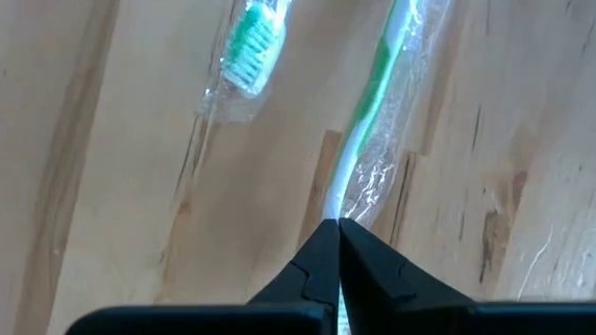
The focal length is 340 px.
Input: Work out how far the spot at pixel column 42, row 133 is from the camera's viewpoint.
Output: Somewhere near 129 mm.
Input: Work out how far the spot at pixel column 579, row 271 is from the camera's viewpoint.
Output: Somewhere near 138 mm.
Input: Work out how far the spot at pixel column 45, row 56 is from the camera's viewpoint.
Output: Somewhere near 128 mm.
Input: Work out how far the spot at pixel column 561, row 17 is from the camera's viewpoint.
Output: Somewhere near 134 mm.
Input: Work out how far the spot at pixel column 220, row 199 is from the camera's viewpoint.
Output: Somewhere near 132 mm.
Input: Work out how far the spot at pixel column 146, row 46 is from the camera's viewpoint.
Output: Somewhere near 129 mm.
